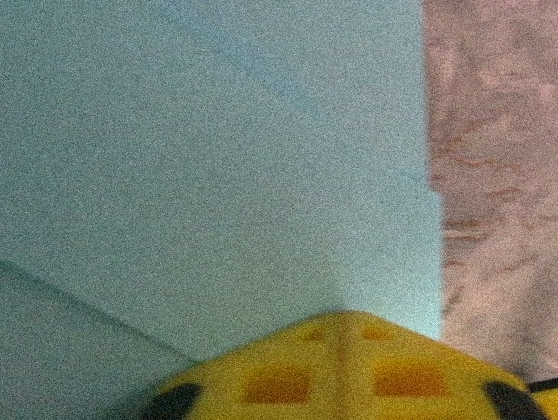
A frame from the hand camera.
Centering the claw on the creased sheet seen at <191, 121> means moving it 2 cm to the left and 5 cm up.
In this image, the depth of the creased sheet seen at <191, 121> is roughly 6 cm.
